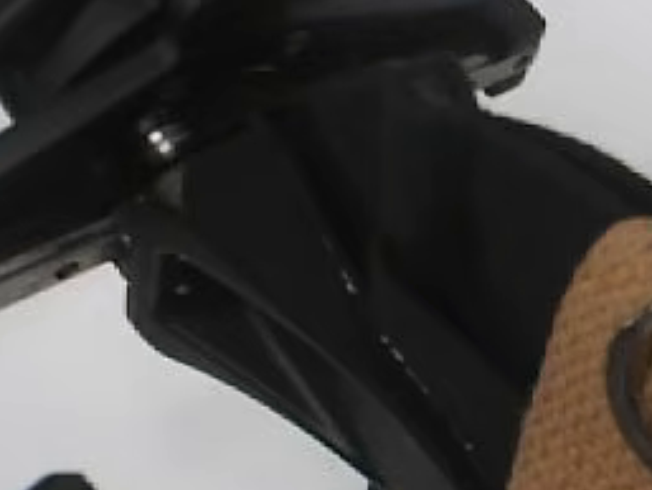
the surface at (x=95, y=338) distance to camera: 17 inches
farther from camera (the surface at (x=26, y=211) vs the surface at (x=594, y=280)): the surface at (x=26, y=211)
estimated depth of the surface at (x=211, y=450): 15 inches
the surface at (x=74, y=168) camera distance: 8 inches
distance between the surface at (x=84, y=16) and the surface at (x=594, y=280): 5 inches
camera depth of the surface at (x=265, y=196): 8 inches
